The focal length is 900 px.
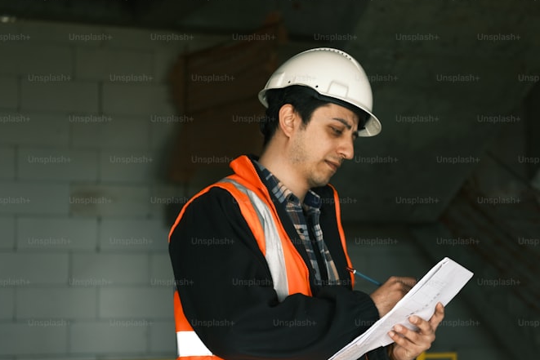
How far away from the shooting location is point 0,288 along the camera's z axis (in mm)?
7163

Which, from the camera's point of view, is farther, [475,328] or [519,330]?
[475,328]

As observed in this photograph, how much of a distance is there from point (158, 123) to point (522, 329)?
11.2 ft

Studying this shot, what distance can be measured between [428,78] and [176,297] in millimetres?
3799

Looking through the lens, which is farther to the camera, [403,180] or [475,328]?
[475,328]

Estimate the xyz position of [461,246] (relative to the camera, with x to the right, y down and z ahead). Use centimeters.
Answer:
(159, 55, 739)

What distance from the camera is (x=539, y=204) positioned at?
27.2 feet

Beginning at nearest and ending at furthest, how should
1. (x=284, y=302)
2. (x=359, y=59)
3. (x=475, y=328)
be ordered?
(x=284, y=302)
(x=359, y=59)
(x=475, y=328)

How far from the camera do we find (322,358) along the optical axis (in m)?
2.22

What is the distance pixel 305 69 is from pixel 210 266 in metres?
0.78

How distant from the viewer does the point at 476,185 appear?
852cm

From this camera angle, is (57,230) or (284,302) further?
(57,230)

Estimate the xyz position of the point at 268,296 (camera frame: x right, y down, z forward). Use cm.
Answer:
(0, 29, 221)

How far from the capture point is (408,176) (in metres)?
6.70

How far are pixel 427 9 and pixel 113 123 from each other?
3.03 m

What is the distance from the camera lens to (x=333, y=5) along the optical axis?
767 centimetres

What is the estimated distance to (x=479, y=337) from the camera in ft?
27.2

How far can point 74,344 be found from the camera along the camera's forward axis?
729 cm

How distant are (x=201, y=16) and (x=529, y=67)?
2.80 metres

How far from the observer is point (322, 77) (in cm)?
273

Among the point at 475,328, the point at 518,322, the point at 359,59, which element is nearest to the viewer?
the point at 359,59

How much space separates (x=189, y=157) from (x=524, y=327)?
2.97 m

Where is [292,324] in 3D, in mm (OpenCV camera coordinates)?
(54, 353, 2177)
